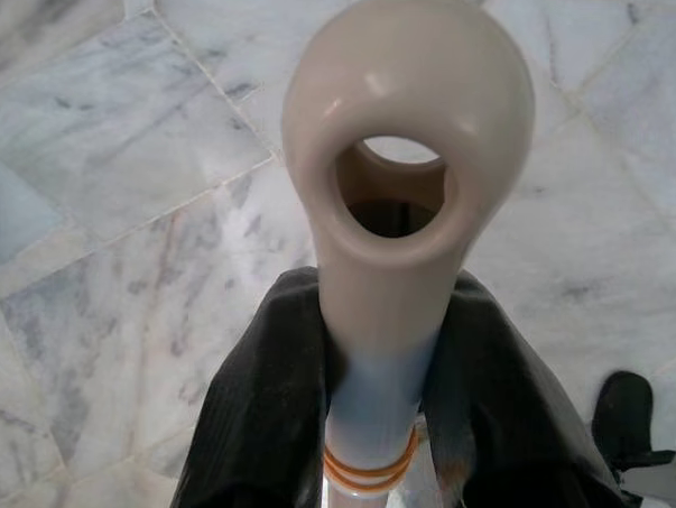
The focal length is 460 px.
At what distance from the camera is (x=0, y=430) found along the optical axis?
708 millimetres

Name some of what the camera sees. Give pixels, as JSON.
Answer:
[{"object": "cream handle", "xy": [407, 123]}]

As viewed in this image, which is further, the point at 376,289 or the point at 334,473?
the point at 334,473

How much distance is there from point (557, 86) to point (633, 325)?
0.363m

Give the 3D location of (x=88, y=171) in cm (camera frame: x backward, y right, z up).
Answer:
(-71.9, -39.7, 13.2)

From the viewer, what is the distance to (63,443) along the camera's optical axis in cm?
69.8

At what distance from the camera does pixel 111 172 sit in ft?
2.342

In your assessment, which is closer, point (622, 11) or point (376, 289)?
point (376, 289)

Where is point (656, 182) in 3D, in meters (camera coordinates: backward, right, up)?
(-0.654, 0.461, 0.104)

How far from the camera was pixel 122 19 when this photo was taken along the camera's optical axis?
0.734 meters

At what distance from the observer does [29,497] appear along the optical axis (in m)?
0.699

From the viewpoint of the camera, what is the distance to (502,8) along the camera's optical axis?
0.681 metres

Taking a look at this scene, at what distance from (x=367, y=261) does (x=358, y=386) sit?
28 mm

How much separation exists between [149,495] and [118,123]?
1.890 ft

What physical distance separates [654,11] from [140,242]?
0.844 m

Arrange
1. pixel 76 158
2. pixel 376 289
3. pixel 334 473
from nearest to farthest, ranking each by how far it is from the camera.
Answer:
pixel 376 289
pixel 334 473
pixel 76 158

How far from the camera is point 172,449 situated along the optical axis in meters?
0.683

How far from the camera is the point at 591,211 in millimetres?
655
